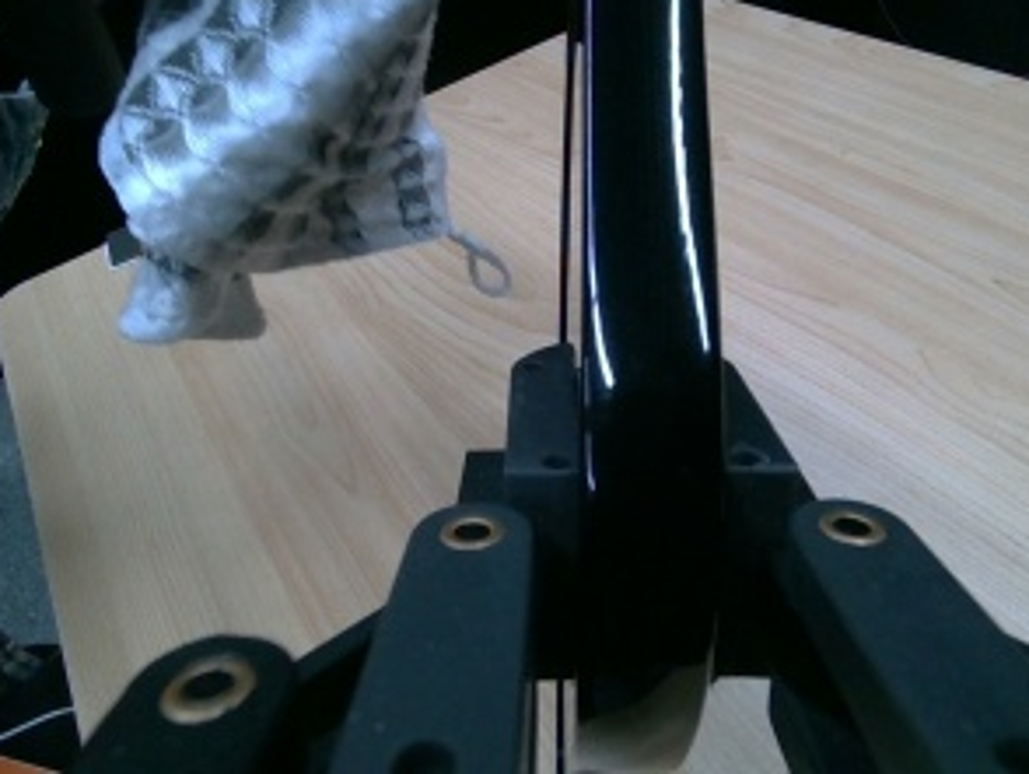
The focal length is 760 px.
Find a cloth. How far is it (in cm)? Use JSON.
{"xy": [271, 148], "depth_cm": 12.8}
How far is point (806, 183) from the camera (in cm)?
43.1
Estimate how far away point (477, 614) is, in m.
0.06
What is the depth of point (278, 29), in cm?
12.5
